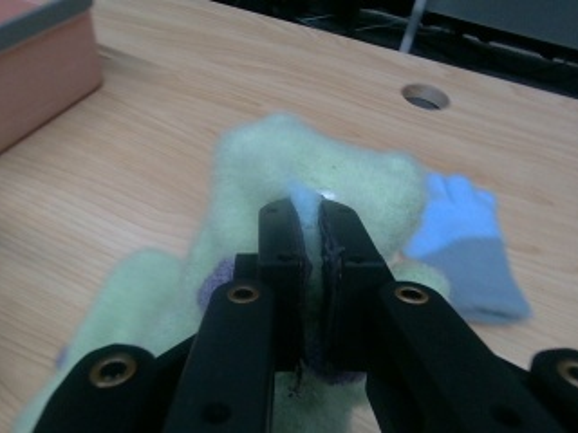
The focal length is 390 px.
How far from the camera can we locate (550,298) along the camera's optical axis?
263 millimetres

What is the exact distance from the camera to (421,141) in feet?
1.189

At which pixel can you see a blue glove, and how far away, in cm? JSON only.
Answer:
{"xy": [466, 237], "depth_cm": 27.3}

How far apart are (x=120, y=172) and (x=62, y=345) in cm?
13.8

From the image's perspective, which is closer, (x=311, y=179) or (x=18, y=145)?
(x=311, y=179)

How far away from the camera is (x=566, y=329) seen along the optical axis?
9.80 inches

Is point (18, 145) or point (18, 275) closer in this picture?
point (18, 275)

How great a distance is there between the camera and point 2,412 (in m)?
0.181

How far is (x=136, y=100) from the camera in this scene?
1.178 ft

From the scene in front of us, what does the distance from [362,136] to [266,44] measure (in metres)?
0.187

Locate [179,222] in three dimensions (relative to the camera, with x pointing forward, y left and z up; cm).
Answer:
(27.0, 7.6, -0.4)

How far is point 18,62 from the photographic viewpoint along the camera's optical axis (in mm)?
274

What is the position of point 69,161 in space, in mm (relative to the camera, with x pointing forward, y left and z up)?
(297, 172, 43)

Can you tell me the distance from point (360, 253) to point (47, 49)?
327mm

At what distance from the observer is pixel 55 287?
0.227 meters

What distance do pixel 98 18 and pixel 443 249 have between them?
0.465 meters

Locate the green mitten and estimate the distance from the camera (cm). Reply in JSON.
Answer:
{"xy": [316, 172], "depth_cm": 9.4}

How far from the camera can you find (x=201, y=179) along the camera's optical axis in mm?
300

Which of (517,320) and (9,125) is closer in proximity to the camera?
(517,320)
